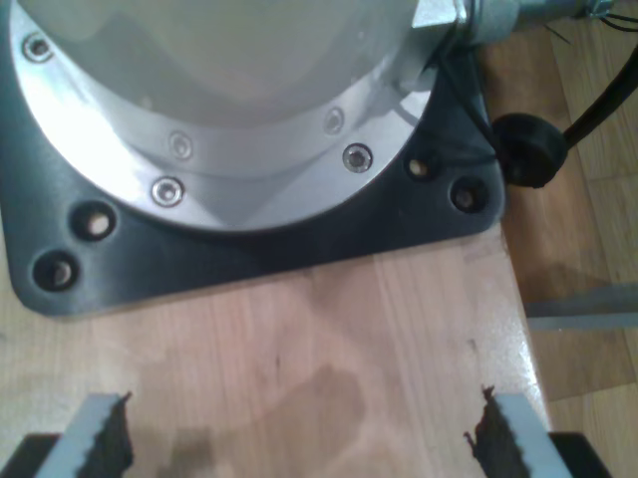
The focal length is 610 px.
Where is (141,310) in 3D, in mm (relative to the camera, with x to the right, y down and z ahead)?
(-52, 19, 179)

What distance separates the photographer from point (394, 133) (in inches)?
6.65

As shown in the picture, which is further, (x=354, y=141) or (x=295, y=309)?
(x=295, y=309)

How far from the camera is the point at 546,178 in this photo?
19.4 centimetres

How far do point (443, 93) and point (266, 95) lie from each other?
0.09m

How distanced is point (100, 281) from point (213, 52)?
0.12m

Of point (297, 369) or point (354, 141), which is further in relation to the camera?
point (297, 369)

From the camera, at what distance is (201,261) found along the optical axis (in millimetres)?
167

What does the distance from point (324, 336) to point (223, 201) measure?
0.185ft

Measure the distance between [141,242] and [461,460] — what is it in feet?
0.37

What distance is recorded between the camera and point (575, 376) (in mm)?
1032

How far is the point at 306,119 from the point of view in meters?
0.10

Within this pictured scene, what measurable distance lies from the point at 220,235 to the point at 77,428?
0.07 metres

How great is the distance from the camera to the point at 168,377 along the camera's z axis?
0.582 feet

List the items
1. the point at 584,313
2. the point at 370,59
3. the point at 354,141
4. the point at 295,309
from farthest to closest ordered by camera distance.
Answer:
the point at 584,313 > the point at 295,309 > the point at 354,141 > the point at 370,59

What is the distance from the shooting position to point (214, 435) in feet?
0.58

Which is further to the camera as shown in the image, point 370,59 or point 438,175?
point 438,175

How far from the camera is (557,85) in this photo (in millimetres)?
1131

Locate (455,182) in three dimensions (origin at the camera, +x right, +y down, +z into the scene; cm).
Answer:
(4.2, -1.9, 19.1)

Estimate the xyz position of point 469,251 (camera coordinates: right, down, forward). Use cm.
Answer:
(4.7, 0.2, 19.2)

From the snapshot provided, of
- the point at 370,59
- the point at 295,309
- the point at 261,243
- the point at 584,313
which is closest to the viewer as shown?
the point at 370,59

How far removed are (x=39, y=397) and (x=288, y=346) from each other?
0.07m

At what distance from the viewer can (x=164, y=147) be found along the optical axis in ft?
0.38
